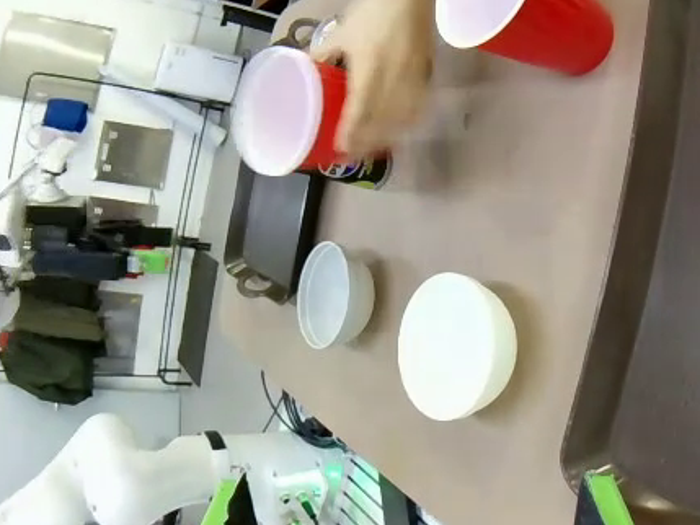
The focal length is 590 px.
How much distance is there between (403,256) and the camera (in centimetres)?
57.9

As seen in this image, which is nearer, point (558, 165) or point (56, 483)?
point (558, 165)

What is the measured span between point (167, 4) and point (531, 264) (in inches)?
160.04

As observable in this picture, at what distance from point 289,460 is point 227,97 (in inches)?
139.24

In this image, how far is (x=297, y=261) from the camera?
73.5cm

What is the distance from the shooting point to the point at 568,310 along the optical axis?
1.303 ft

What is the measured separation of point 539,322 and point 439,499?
18.9 cm

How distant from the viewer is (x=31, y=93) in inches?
134.44

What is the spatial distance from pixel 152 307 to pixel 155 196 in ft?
2.534

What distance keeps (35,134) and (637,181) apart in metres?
3.939

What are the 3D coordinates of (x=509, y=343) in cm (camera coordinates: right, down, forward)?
(11.3, 5.7, 40.6)

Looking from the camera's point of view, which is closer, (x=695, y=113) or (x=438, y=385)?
(x=695, y=113)

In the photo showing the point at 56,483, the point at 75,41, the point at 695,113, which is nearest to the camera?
the point at 695,113

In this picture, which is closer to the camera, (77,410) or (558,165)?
(558,165)

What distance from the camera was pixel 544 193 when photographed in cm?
43.2

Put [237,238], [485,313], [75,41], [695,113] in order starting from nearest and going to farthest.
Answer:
[695,113] < [485,313] < [237,238] < [75,41]

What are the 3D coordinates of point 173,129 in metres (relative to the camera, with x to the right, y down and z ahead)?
(-1.232, -0.935, 3.958)

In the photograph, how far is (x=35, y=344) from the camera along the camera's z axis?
10.942 feet

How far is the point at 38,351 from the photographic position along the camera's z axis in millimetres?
3331

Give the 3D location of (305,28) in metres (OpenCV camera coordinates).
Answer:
(-0.071, -0.351, 0.842)

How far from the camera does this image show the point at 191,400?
166.46 inches

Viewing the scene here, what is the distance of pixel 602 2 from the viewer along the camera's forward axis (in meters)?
0.398

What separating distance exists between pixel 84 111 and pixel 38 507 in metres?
3.316
